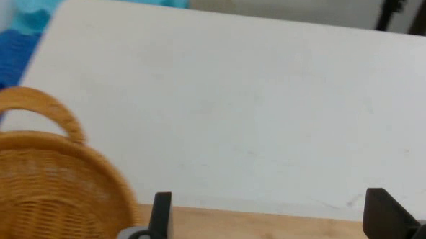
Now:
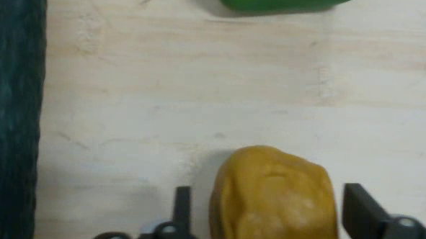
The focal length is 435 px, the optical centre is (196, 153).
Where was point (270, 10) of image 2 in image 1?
out of view
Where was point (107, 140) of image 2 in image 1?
out of view
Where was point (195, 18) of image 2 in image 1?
out of view
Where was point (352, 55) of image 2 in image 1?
out of view
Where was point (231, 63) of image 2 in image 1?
out of view
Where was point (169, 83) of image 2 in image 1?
out of view
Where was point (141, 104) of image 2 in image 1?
out of view
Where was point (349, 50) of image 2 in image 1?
out of view
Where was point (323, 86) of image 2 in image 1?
out of view
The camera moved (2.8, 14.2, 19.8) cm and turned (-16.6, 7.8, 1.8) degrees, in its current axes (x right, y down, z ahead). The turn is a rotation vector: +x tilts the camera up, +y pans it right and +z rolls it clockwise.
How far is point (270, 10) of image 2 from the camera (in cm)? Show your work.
In image 1: out of view, so can't triangulate
Estimated depth ≈ 24.9 cm
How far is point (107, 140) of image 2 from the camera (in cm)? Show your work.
In image 1: out of view, so can't triangulate
Estimated depth ≈ 23.3 cm
